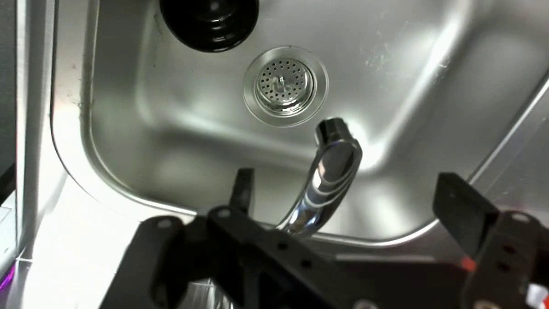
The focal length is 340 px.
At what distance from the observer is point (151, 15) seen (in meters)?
0.389

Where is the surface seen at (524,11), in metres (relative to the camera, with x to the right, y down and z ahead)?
(0.270, -0.154, 0.364)

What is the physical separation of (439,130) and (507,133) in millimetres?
97

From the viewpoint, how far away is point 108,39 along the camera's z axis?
0.304m

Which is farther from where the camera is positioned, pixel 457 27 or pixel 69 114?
pixel 457 27

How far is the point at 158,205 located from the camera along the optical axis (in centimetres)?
35.3

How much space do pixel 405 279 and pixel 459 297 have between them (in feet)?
0.054

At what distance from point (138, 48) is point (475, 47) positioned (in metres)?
0.422

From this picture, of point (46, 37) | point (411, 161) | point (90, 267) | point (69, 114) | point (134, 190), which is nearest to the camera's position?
point (46, 37)

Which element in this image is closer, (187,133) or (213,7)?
(213,7)

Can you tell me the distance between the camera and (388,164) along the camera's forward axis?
21.41 inches

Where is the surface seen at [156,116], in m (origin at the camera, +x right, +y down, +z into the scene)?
(-0.151, -0.048, 0.435)

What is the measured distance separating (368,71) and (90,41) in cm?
35.4

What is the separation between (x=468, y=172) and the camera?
443 mm

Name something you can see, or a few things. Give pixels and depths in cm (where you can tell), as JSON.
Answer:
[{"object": "silvery spout", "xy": [329, 181]}, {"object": "steel basin", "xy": [368, 67], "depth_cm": 47.8}]

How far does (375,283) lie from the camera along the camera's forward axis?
87 mm

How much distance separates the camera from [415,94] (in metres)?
0.503

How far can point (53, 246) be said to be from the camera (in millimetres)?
439
